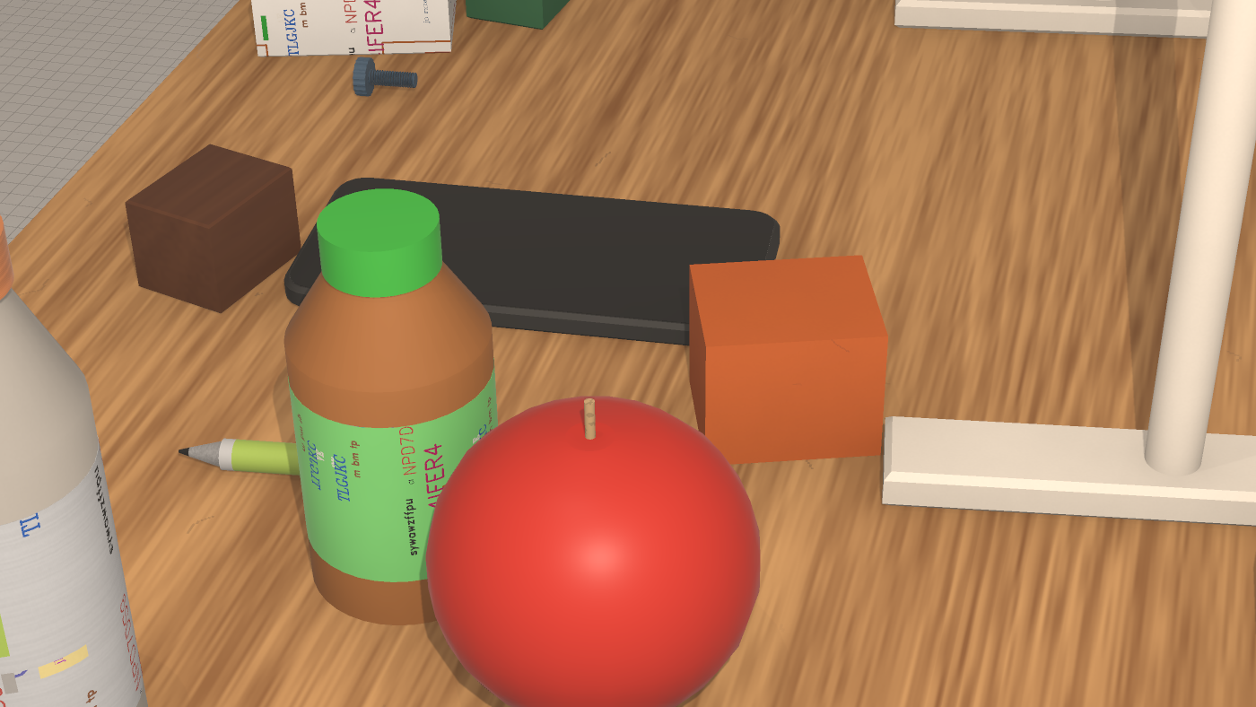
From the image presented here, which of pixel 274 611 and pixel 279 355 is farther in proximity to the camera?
pixel 279 355

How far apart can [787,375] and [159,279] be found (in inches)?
8.58

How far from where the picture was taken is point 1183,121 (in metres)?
0.800

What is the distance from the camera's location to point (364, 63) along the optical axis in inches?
32.17

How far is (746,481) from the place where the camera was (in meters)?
0.629

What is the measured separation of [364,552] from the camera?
1.862ft

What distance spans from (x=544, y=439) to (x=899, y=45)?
381 mm

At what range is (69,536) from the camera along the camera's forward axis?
19.33 inches

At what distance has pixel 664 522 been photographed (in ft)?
1.666

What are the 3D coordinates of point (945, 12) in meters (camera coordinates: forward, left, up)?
(0.858, -0.124, 0.133)

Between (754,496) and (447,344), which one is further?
(754,496)

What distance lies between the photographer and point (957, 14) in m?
0.858

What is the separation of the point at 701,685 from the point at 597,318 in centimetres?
18.0

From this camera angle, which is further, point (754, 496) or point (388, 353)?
point (754, 496)

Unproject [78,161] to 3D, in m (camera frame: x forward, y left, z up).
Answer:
(2.073, 0.517, 0.181)

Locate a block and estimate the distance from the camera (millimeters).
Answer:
(787, 359), 616 millimeters

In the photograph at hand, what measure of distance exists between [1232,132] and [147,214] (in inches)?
13.27

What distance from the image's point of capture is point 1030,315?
0.697m
